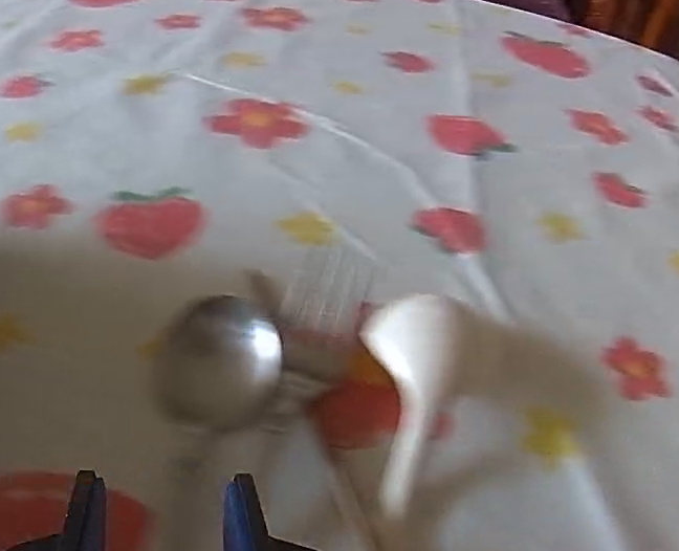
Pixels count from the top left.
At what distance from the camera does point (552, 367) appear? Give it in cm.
Estimated at 26.0 cm.
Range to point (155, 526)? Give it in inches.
Its depth is about 7.3 in.
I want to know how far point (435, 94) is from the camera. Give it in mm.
Looks like 422 mm.
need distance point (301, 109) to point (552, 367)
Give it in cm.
That's roughly 21.4 cm.
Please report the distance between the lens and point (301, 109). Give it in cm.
Point (301, 109) sits about 38.3 cm away.
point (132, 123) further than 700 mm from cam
No
